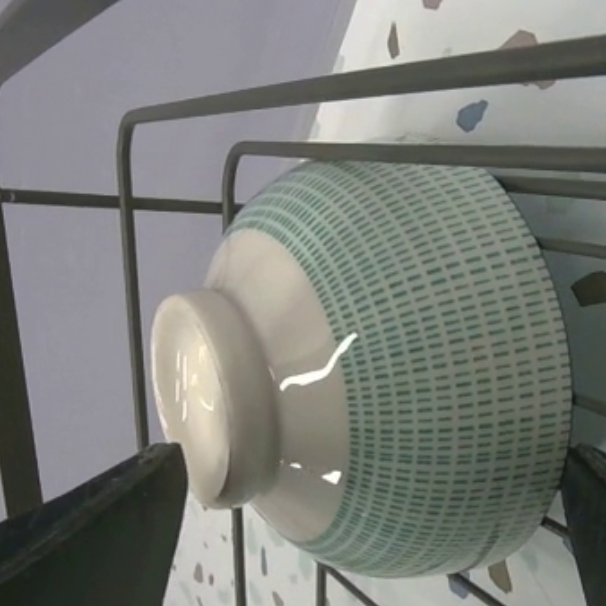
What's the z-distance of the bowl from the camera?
12.7 centimeters
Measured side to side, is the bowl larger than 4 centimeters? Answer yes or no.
yes
